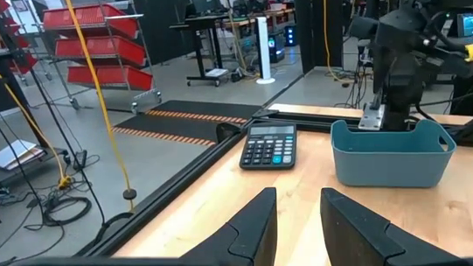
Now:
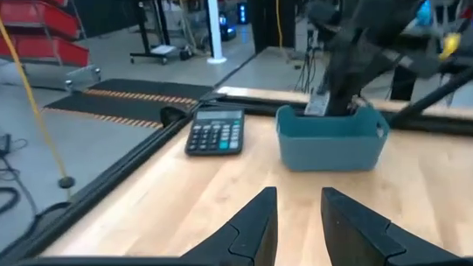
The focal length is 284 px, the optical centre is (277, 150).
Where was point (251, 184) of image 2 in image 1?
[305, 198]
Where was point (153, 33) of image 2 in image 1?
[208, 58]
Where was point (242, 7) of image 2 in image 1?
[290, 30]
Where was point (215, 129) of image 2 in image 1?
[268, 143]
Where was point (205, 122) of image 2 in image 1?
[258, 137]
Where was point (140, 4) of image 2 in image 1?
[197, 33]
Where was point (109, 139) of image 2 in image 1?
[167, 156]
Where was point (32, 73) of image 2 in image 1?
[106, 98]
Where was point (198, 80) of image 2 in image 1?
[248, 100]
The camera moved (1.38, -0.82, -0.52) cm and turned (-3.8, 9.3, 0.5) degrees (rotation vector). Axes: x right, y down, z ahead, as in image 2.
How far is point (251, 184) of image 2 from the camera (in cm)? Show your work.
Same point in image 1: (305, 198)
Lens distortion: small
Without the rotation = (305, 198) rotated by (3.8, -9.3, -0.5) degrees = (259, 179)
Parallax in x = 259 - 251 = 8 px, too small to triangulate
Estimated depth: about 51.2 cm
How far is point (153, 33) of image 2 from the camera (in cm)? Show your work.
Same point in image 1: (208, 58)
Lens distortion: small
Without the rotation = (208, 58) rotated by (3.8, -9.3, -0.5) degrees = (153, 32)
Parallax in y = 32 - 33 = -1 px, too small to triangulate
Estimated depth: about 511.8 cm
